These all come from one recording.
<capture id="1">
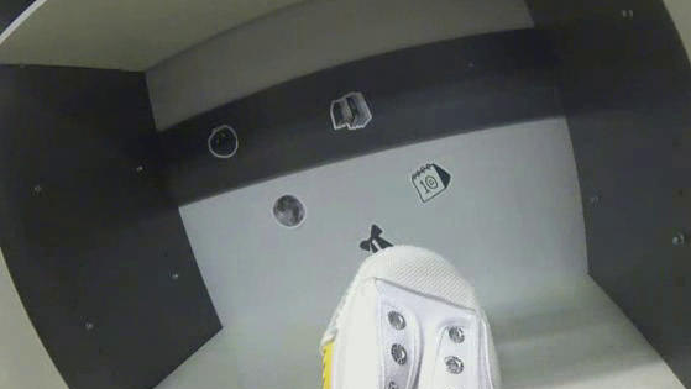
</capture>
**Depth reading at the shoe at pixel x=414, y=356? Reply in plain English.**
Looks like 14.6 cm.

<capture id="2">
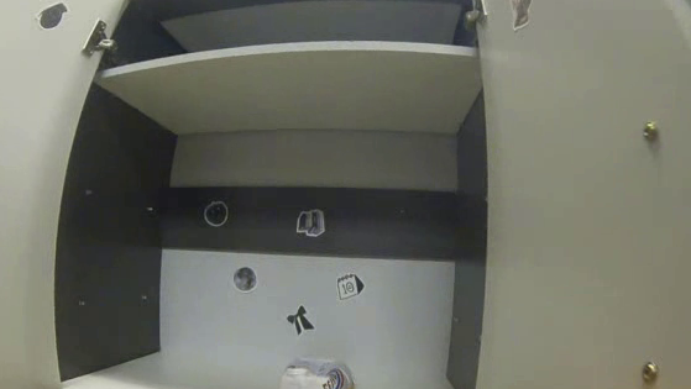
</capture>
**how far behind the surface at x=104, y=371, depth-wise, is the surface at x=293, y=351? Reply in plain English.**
About 15.1 cm further away.

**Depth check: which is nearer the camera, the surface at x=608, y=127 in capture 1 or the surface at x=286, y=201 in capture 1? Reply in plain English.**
The surface at x=608, y=127 in capture 1 is closer.

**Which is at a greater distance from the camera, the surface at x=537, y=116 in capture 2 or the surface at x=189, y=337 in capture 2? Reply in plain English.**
I think the surface at x=189, y=337 in capture 2.

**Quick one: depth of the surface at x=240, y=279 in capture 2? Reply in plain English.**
Maybe 59.7 cm.

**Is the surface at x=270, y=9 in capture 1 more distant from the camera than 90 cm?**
no

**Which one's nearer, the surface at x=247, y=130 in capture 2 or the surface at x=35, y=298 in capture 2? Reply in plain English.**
The surface at x=35, y=298 in capture 2 is in front.

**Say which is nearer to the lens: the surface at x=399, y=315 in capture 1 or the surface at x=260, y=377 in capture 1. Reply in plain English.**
That's the surface at x=399, y=315 in capture 1.

